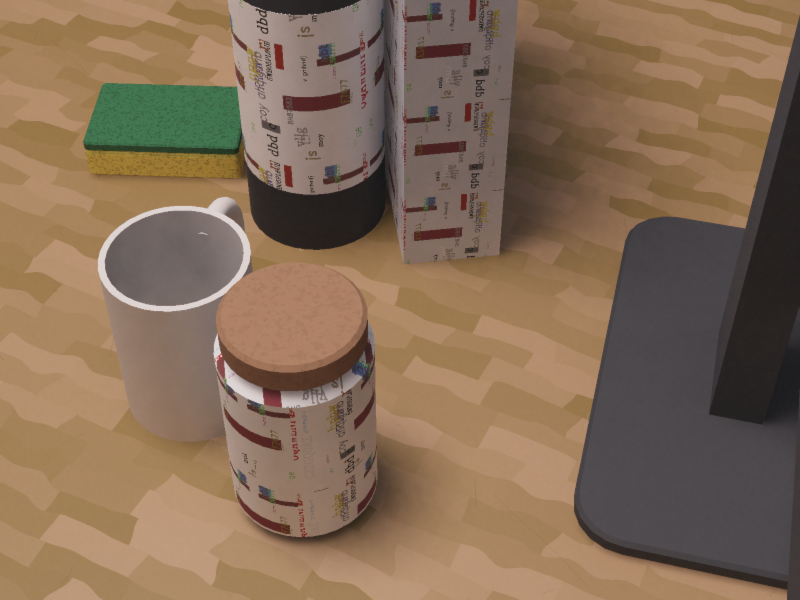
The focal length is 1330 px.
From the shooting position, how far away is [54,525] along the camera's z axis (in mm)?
596

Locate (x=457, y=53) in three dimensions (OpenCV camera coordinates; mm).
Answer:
(27, -115, 618)

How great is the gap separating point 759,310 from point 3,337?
1.220ft

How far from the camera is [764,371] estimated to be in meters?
0.599

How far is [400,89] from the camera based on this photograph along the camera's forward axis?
25.36 inches

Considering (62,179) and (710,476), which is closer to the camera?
(710,476)

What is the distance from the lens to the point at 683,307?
0.677 meters

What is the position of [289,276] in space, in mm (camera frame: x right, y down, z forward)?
(-45, -10, 543)

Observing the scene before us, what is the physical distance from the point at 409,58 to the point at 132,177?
0.720ft

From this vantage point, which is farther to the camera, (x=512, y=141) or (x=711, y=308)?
(x=512, y=141)

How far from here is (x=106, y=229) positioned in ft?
2.403

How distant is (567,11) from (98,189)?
0.335m

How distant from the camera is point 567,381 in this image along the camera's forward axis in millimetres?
656

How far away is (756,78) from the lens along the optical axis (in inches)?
32.64

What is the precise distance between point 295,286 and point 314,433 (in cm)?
6.0

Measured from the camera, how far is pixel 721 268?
69.7cm

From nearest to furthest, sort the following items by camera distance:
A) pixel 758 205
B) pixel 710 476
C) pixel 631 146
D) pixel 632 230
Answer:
1. pixel 758 205
2. pixel 710 476
3. pixel 632 230
4. pixel 631 146

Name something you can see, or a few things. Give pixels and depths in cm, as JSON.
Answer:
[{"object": "jar", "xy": [298, 397], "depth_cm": 52.1}]
